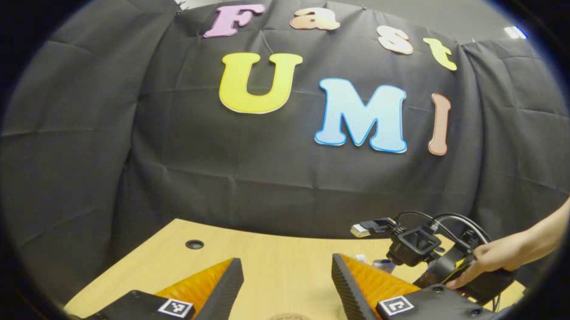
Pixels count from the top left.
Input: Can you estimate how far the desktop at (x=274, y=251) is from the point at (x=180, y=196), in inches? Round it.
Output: 20 in
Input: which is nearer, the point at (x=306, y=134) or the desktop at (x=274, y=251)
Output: The desktop at (x=274, y=251)
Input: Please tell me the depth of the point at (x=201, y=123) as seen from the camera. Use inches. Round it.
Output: 31 in
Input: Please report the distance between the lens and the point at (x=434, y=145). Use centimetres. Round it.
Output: 79 cm
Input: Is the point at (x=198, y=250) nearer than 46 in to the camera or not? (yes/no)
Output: Yes
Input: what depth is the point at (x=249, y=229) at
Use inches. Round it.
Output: 31 in
